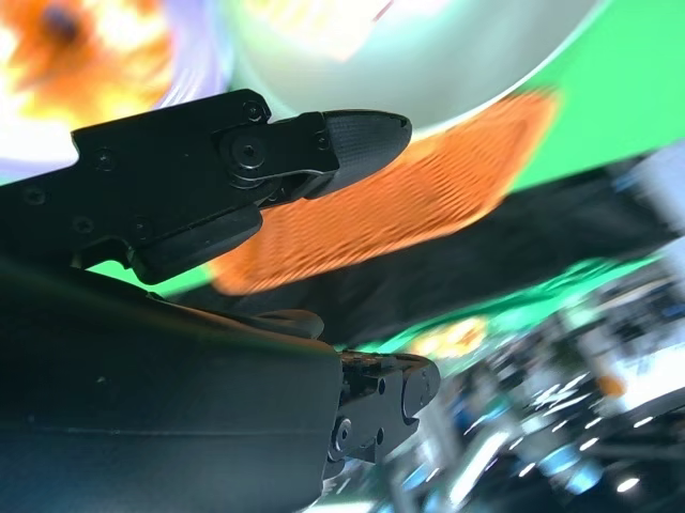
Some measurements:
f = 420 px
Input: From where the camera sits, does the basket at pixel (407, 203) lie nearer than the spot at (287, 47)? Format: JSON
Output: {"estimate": false}
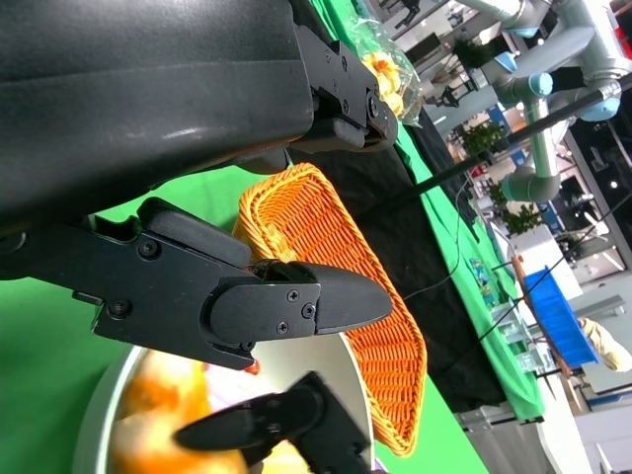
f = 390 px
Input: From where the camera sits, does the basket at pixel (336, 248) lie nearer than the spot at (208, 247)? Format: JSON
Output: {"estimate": false}
